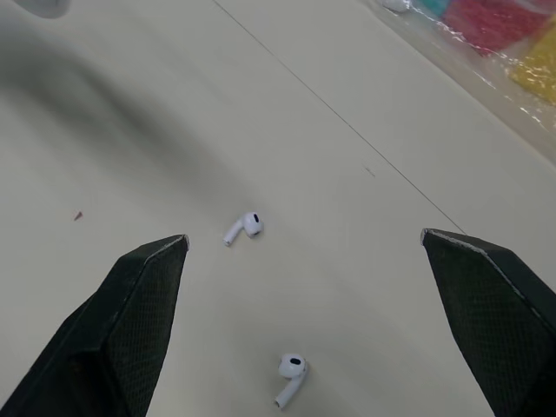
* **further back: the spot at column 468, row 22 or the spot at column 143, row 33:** The spot at column 468, row 22
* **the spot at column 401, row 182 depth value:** 12 inches
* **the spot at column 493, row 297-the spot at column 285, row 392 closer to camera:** The spot at column 493, row 297
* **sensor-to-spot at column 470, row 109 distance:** 14 inches
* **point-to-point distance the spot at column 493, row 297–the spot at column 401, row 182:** 9 inches
